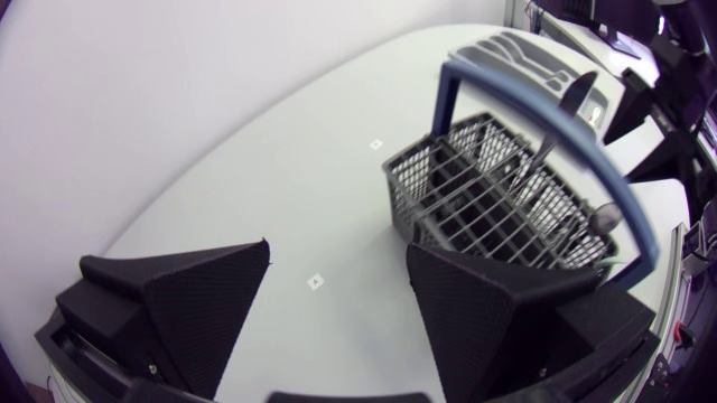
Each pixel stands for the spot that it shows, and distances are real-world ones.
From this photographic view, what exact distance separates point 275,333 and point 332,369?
0.084m

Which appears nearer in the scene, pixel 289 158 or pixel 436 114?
pixel 436 114

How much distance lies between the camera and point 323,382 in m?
0.220

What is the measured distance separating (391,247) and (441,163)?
127 millimetres

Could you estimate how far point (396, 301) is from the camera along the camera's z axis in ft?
0.870

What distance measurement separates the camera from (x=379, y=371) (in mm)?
220

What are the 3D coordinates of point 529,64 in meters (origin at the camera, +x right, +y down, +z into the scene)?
(0.448, -0.292, 0.458)

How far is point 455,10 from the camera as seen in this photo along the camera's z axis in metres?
0.755

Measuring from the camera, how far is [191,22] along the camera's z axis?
0.321m

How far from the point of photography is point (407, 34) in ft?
2.220

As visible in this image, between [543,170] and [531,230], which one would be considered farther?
[543,170]

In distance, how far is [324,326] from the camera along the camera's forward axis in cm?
26.1

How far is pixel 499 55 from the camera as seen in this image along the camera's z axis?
470mm

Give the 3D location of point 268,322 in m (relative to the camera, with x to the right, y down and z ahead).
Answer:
(-0.100, 0.176, 0.272)

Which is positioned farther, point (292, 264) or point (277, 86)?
point (277, 86)

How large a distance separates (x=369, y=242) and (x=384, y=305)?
0.083 meters

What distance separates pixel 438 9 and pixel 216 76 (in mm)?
757

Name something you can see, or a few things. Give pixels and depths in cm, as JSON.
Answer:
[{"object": "basket", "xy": [505, 202], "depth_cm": 18.6}]
